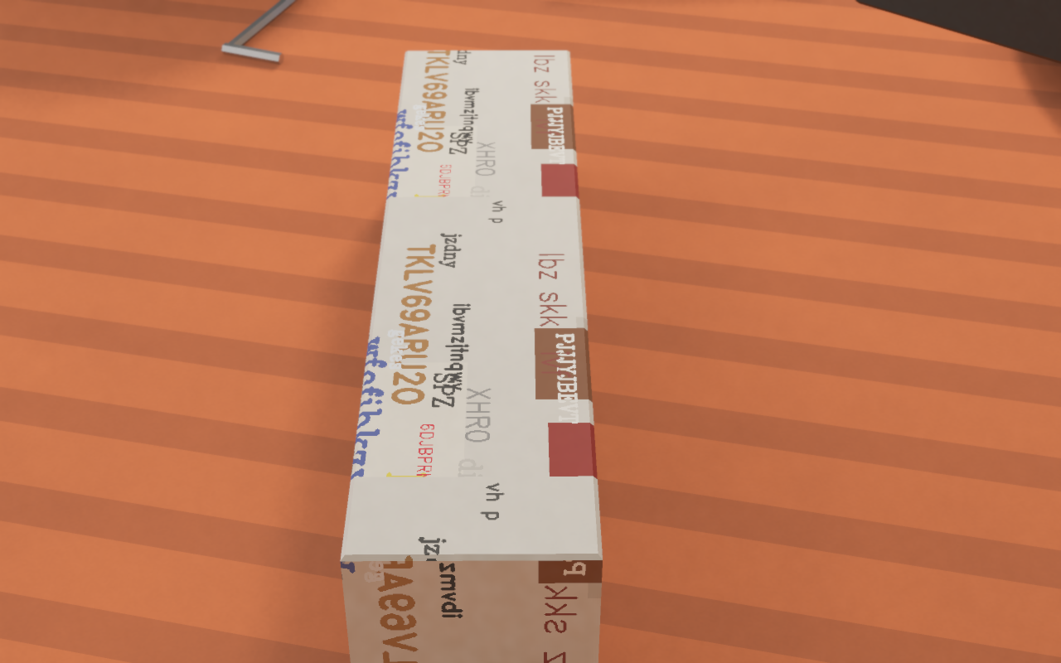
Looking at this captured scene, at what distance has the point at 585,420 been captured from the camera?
28.9 centimetres

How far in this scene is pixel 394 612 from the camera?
0.878 ft

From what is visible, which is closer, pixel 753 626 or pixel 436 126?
pixel 753 626

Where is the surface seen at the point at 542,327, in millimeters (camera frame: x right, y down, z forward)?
(2, -1, 313)

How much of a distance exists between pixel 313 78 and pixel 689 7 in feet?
0.441

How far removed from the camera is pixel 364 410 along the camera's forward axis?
0.955ft

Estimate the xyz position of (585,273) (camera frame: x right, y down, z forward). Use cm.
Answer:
(1.4, -1.5, 39.5)

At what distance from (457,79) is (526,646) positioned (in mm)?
178

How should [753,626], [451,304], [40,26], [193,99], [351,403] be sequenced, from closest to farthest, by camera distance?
[753,626] → [451,304] → [351,403] → [193,99] → [40,26]

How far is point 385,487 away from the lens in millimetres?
274

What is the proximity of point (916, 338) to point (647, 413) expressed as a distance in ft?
0.241

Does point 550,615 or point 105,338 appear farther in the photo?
point 105,338

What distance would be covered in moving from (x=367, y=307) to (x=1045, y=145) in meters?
0.210

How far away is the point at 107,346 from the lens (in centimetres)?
36.9

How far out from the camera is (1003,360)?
0.365 meters

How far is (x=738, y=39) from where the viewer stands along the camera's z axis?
505mm

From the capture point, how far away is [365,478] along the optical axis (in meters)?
0.276

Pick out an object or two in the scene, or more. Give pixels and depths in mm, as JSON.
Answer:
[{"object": "box", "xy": [477, 380], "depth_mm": 298}]
